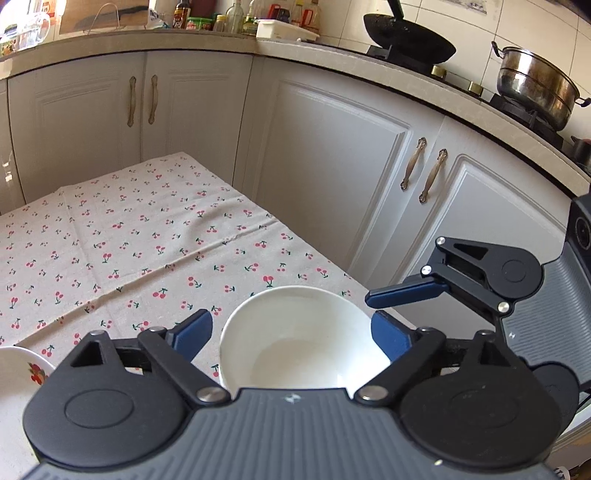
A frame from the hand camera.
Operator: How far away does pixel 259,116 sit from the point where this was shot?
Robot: Around 84.7 cm.
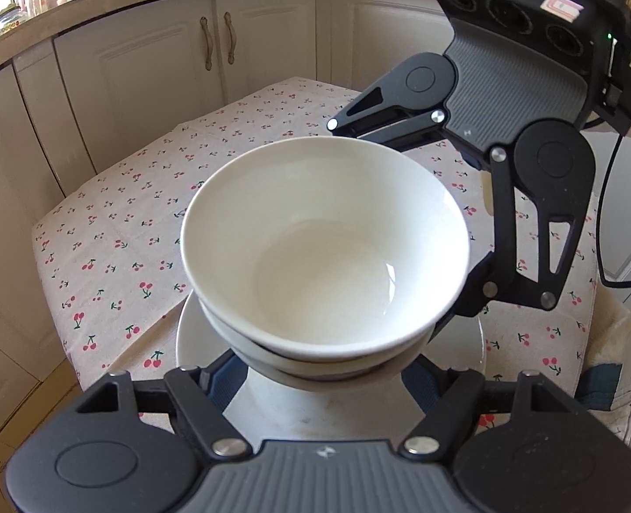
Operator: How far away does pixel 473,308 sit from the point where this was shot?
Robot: Around 13.6 cm.
